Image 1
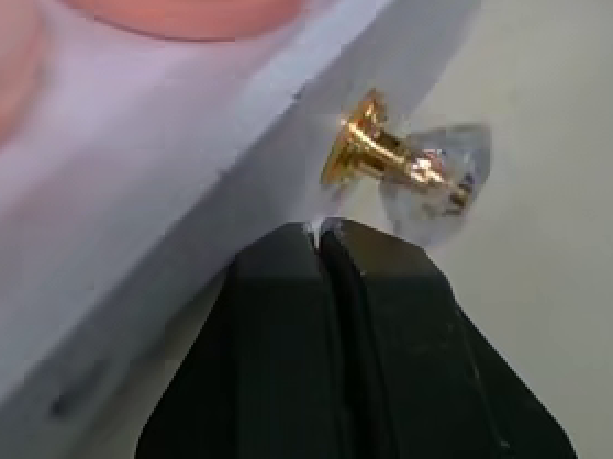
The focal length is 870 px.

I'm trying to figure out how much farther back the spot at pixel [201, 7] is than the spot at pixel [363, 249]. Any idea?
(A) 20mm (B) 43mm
(B) 43mm

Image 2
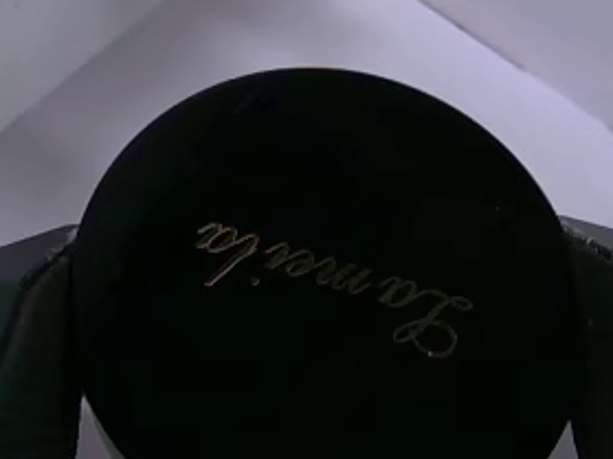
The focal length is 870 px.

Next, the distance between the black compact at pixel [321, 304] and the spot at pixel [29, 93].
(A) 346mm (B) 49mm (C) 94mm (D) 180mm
(B) 49mm

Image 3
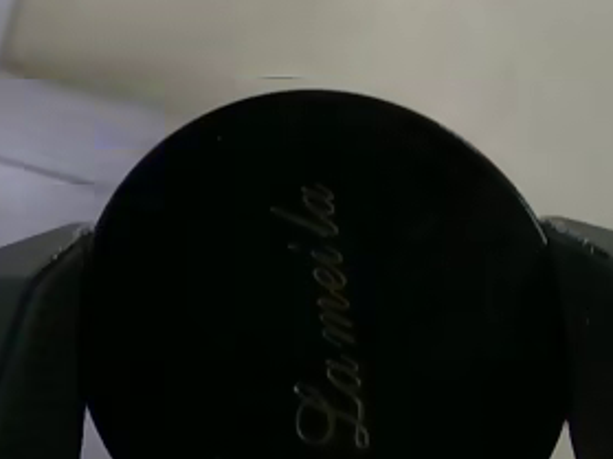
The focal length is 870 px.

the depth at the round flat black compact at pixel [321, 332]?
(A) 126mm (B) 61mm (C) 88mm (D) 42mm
(C) 88mm

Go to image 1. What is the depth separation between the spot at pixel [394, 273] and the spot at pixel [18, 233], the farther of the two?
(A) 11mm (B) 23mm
(B) 23mm

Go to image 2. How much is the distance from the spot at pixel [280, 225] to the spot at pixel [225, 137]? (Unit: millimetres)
11mm

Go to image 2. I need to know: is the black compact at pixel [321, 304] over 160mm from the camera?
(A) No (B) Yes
(A) No

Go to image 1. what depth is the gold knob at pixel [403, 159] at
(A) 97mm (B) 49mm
(A) 97mm

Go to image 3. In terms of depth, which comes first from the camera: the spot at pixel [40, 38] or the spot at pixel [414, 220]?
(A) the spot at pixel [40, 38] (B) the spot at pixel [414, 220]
(B) the spot at pixel [414, 220]

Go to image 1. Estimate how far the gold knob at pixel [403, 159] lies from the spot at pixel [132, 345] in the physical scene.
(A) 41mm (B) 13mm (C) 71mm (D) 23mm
(A) 41mm

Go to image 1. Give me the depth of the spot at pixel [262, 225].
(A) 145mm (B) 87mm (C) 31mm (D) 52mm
(B) 87mm

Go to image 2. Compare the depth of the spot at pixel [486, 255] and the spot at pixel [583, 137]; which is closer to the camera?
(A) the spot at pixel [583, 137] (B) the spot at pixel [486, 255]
(B) the spot at pixel [486, 255]

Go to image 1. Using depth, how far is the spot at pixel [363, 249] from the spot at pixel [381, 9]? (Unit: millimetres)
23mm

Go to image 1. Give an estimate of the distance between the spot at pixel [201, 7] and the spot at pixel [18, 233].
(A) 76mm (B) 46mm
(B) 46mm

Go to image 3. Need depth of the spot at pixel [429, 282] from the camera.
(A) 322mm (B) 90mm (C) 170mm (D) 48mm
(B) 90mm

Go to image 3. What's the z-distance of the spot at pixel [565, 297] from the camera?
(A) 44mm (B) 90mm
(B) 90mm

